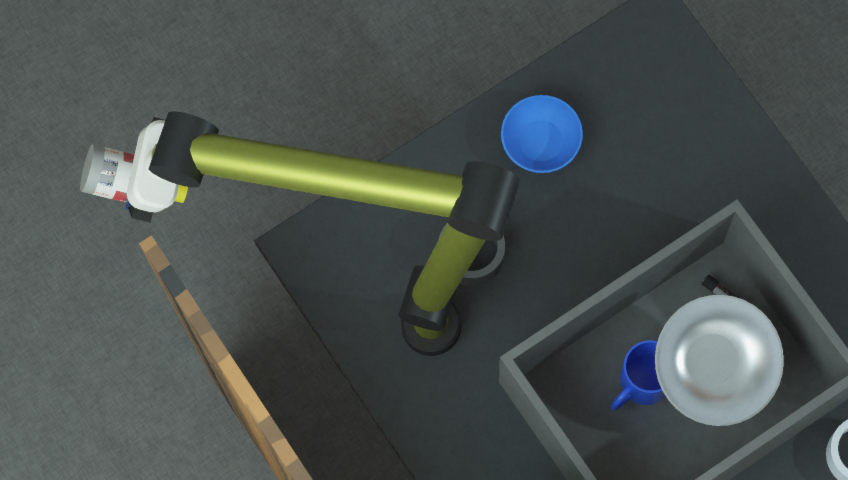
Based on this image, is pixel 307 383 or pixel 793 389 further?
pixel 307 383

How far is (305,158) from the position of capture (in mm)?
2777

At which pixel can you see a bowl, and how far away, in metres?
[541, 134], 3.509 metres

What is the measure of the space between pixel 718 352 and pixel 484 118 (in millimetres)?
505

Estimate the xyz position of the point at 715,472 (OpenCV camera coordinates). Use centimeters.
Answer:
(39.3, 31.4, 320.3)

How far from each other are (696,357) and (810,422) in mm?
193

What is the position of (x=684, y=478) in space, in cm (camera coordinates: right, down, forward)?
(37.0, 33.9, 337.0)

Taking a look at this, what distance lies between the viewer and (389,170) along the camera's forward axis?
107.96 inches

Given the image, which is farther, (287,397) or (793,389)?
(287,397)

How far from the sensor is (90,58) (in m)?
4.22

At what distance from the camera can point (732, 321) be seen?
332.6 centimetres

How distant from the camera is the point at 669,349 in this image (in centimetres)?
331.1

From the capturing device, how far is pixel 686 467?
11.070 feet

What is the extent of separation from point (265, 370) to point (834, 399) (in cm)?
115.0

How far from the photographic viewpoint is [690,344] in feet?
10.92

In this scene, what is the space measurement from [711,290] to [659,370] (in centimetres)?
20.0

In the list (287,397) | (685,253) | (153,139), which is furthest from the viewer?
(287,397)

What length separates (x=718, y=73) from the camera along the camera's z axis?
353.1cm
